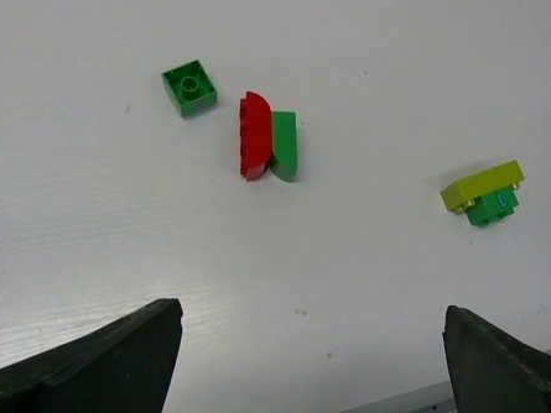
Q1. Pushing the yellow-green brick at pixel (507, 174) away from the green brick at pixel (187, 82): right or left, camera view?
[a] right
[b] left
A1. [a] right

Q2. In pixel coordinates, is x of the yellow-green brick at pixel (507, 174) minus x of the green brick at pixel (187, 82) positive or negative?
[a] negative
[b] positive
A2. [b] positive

